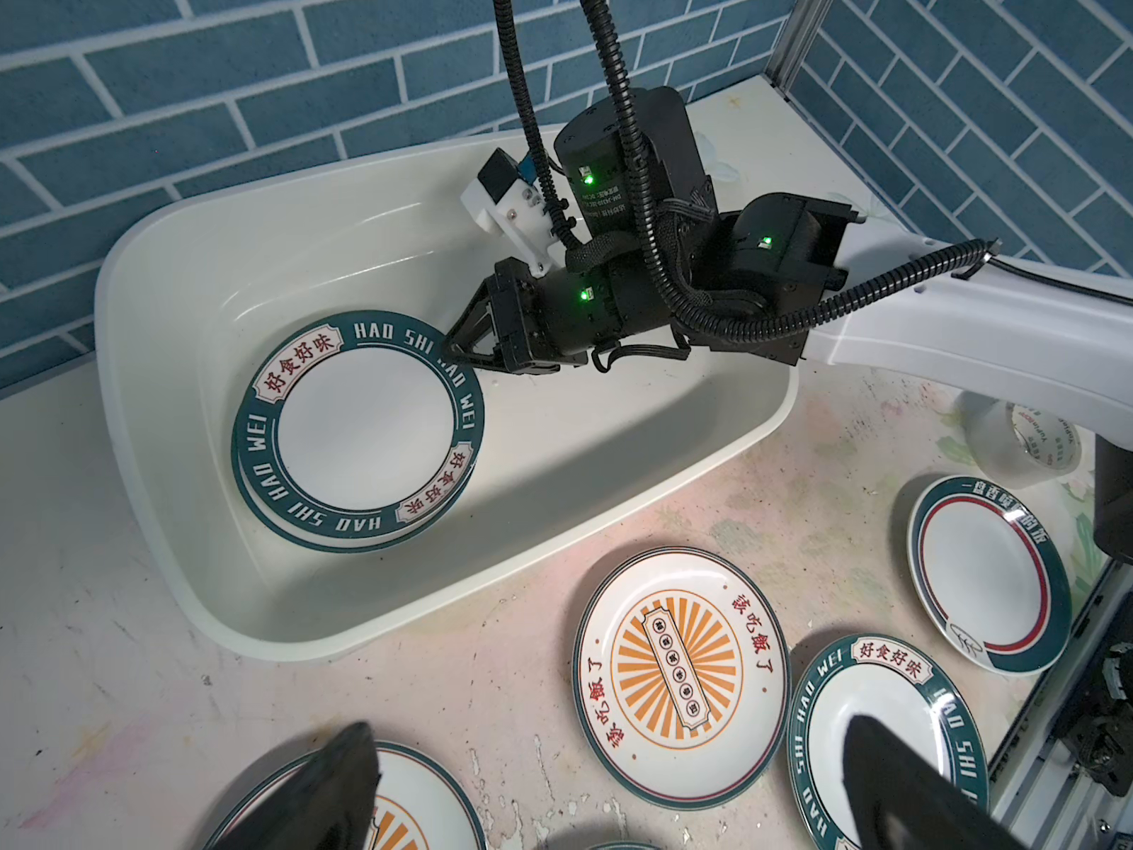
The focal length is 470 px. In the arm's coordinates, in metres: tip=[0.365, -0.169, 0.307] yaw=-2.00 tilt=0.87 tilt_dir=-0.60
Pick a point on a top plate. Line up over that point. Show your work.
Top plate: at (366, 420)
Where the gripper would land: (524, 691)
Error right in the picture ≈ -0.144 m
Error up in the picture ≈ 0.195 m
Picture right, in the arm's axes = (cos(yaw), sin(yaw)) = (cos(-2.00), sin(-2.00)) = (-0.416, -0.909)
Picture up, in the arm's axes = (-sin(yaw), cos(yaw)) = (0.909, -0.416)
Move = error right × picture right + error up × picture up = -0.144 × (-0.416, -0.909) + 0.195 × (0.909, -0.416) = (0.237, 0.050) m
New position = tip + move = (0.365, -0.169) + (0.237, 0.050) = (0.602, -0.119) m
Distance to move = √(0.237² + 0.050²) = 0.242 m
Lined up before the move (within 0.02 m)? 0.242 ≥ 0.02, so no
